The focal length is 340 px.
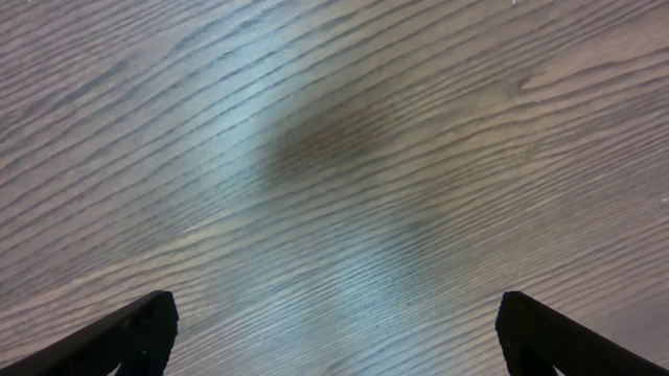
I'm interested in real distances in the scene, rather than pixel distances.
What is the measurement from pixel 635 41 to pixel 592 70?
3.5 centimetres

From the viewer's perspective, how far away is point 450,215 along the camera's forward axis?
268mm

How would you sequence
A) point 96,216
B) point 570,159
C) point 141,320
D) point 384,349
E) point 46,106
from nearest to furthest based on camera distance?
point 141,320, point 46,106, point 96,216, point 570,159, point 384,349

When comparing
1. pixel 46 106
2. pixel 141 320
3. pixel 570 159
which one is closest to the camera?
pixel 141 320

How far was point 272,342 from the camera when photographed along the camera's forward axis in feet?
0.936

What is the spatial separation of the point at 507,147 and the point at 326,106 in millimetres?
141

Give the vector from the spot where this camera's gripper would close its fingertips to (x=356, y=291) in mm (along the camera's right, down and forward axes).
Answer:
(21, 52, 184)

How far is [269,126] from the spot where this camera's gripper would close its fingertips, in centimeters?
16.5

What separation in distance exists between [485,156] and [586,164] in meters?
0.087

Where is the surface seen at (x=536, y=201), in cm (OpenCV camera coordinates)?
(16.5, 1.2, 27.2)

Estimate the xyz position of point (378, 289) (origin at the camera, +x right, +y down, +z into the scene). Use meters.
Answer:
(0.039, 0.086, 0.281)

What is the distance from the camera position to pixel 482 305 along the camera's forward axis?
29.6 cm

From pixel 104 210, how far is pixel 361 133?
0.192m

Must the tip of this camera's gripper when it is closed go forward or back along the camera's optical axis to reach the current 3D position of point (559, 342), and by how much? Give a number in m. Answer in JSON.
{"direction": "back", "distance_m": 0.025}

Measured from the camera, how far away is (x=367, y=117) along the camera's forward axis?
0.786 feet

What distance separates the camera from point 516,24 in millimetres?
231

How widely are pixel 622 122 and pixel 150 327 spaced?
333 mm

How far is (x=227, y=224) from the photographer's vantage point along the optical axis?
252 millimetres

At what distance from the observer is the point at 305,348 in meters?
0.290

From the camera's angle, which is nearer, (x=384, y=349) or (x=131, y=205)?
(x=131, y=205)

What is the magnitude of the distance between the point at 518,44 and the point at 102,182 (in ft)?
1.005

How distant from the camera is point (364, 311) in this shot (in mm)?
286

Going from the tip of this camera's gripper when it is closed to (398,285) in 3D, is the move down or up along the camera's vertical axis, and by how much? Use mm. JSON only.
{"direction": "down", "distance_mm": 47}

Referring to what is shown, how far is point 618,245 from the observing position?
29.2 centimetres

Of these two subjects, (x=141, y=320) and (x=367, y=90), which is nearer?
(x=141, y=320)

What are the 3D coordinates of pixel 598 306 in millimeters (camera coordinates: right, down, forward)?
(245, 110, 309)

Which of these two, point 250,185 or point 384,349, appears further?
point 384,349
